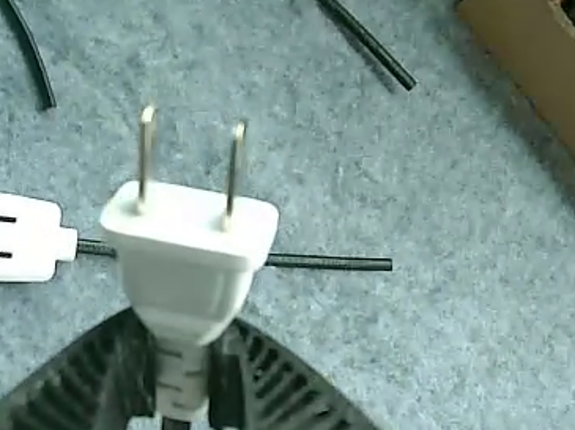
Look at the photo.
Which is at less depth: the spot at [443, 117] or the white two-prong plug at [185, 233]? the white two-prong plug at [185, 233]
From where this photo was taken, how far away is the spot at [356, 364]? around 29.6 centimeters
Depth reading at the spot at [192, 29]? around 28.4 centimeters
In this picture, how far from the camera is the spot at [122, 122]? around 26.9 centimeters
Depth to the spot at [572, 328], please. around 34.1 centimeters
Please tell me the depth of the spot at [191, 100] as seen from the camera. around 28.0 centimeters
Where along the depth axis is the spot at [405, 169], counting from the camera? around 31.7 centimeters
